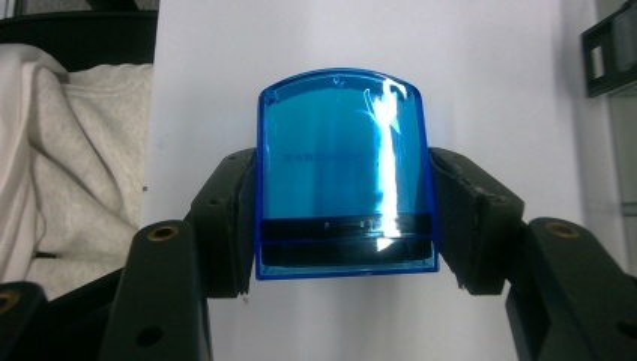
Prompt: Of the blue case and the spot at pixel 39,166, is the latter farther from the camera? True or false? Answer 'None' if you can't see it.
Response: true

